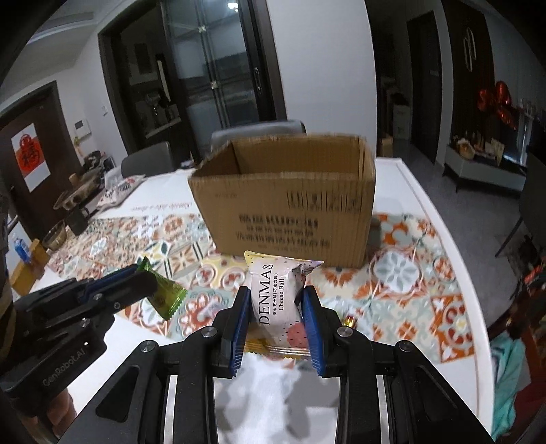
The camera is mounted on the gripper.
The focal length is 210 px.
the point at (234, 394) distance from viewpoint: 7.2 inches
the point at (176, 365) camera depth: 2.4 inches
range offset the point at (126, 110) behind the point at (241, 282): 41.7 inches
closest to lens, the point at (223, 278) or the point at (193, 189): The point at (193, 189)
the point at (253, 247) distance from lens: 12.2 inches
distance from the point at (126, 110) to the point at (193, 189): 81.0 inches
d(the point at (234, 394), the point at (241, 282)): 6.5 inches
